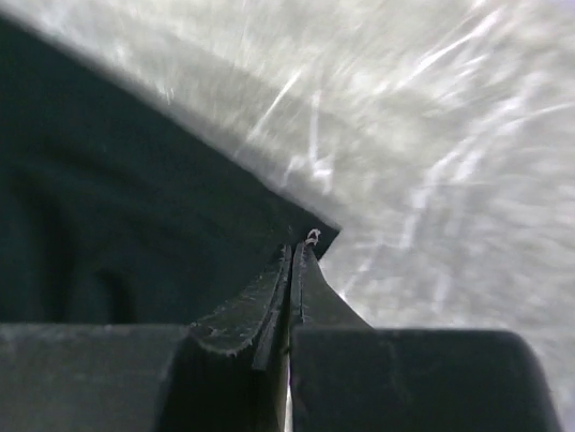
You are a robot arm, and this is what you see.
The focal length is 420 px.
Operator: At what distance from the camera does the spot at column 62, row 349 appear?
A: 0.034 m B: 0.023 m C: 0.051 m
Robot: A
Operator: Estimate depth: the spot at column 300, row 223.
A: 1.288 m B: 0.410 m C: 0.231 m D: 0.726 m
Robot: C
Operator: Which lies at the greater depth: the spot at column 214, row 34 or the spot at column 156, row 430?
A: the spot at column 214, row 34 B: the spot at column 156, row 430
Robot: A
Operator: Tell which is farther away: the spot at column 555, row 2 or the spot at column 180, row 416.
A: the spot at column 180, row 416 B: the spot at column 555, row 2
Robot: B
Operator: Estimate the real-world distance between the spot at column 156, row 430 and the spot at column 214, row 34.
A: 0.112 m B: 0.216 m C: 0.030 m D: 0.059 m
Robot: B
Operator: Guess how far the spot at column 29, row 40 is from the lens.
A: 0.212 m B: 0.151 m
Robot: A
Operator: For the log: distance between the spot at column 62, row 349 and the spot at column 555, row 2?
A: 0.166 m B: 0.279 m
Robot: B
